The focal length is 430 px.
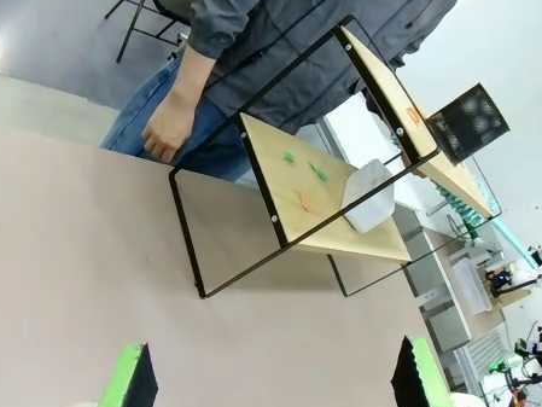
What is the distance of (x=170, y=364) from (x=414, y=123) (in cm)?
40.2

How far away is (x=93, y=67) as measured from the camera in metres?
2.285

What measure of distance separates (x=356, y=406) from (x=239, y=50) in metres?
0.665

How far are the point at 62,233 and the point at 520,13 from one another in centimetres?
272.3

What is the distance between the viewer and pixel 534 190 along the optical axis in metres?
2.619

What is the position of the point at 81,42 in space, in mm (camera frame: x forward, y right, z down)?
(2329, -1112, -987)

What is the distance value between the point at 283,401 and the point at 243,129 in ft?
1.283

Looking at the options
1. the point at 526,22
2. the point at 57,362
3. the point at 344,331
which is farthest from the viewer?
the point at 526,22

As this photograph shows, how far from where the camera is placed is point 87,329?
436mm

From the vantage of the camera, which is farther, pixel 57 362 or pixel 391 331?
pixel 391 331

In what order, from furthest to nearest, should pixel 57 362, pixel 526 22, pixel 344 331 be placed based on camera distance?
pixel 526 22 > pixel 344 331 > pixel 57 362

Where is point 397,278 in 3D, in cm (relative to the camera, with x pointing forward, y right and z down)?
(116.9, 35.6, 20.3)

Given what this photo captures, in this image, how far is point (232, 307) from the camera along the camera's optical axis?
62.7 cm

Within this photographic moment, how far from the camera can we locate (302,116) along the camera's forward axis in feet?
2.855

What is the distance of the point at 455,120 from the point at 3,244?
0.585m

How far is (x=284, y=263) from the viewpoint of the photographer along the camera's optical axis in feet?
2.583

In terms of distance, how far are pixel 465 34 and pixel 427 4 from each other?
72.33 inches

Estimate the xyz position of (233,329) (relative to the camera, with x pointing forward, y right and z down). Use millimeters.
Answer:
(603, -53, 179)

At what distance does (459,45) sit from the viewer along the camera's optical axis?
2324mm

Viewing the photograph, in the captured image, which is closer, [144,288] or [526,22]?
[144,288]

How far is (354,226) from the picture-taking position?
652 mm

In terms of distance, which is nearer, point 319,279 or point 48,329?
point 48,329

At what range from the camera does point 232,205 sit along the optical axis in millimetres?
779
